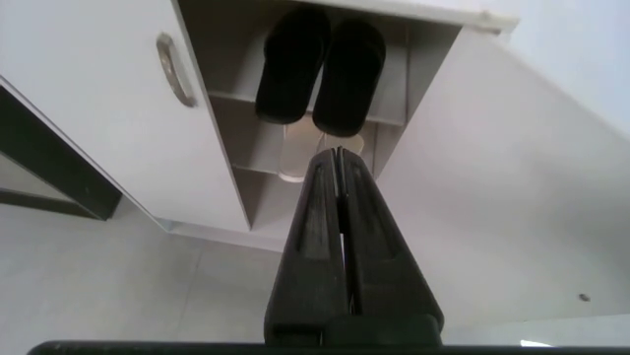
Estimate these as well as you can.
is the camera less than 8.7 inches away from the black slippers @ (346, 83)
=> No
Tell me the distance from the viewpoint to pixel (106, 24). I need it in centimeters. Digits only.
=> 31.8
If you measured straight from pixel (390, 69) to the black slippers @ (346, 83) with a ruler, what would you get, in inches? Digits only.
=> 4.0
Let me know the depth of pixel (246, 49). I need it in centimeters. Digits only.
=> 49.8
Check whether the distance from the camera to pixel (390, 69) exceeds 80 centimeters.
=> No
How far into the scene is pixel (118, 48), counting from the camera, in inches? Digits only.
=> 13.6
